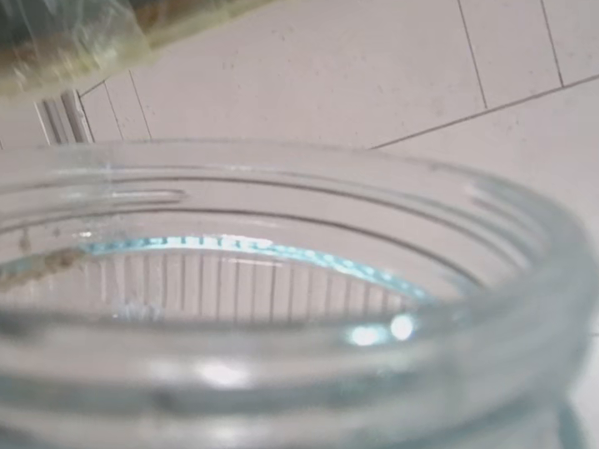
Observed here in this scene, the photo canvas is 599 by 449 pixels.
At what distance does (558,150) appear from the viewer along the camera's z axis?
35.4 centimetres

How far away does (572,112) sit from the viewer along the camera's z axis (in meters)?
0.345

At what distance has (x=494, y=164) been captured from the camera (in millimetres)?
371

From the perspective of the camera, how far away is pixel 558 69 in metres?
0.344

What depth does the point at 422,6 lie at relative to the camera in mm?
368

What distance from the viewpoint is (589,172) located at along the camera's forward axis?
0.349 metres

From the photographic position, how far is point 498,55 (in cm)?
35.8
